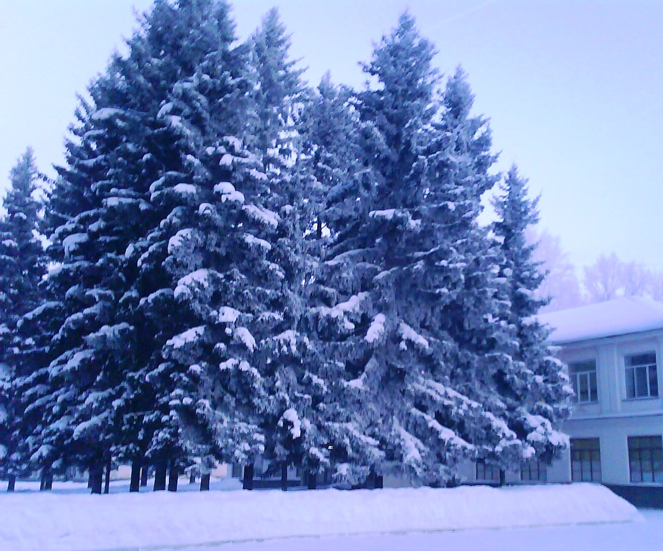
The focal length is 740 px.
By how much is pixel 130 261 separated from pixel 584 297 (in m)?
48.2

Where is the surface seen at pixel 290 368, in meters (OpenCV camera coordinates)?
(-1.13, 2.56, 20.52)

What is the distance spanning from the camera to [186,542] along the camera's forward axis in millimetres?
13430

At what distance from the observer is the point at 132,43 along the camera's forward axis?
72.1ft

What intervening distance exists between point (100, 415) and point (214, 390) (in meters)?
3.39

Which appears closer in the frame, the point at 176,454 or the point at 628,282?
the point at 176,454

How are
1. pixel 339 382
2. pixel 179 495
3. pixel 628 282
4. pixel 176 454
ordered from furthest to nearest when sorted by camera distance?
pixel 628 282, pixel 339 382, pixel 176 454, pixel 179 495

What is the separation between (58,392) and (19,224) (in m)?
10.4

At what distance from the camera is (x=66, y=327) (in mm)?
20328

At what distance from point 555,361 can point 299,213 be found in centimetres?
1257

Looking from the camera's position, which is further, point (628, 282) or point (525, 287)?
point (628, 282)

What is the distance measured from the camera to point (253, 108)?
2194cm

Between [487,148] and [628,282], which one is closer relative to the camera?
[487,148]

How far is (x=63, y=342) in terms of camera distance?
71.5ft

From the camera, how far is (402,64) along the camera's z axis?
24.0 m

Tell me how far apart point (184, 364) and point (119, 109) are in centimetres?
772

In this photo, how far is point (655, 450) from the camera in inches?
1171

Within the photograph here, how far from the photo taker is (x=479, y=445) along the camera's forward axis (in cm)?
2330

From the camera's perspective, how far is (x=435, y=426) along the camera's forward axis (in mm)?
21141

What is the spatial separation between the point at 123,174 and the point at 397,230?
8.18 meters

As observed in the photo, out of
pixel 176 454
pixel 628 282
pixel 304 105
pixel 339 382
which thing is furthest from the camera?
pixel 628 282

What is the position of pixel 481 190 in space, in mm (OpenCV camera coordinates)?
(5780, -3276, 28594)

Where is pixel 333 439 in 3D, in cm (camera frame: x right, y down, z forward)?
(5, 449, 2041)
